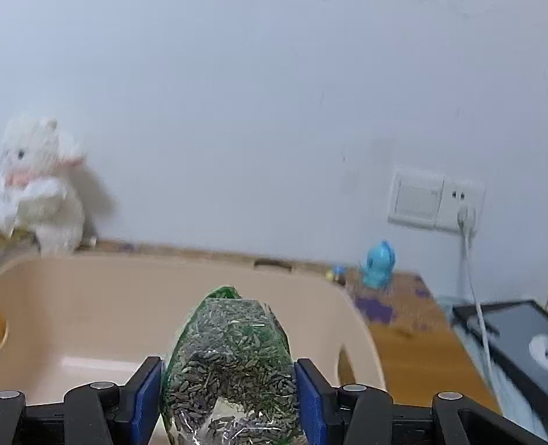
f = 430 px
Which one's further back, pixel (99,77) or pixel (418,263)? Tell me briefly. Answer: Farther: pixel (418,263)
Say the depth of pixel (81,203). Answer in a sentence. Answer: Pixel (81,203) sits about 70.1 cm away.
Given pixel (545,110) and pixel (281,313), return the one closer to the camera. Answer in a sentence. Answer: The nearer one is pixel (281,313).
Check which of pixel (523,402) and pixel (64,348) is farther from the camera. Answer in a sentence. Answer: Pixel (523,402) is more distant.
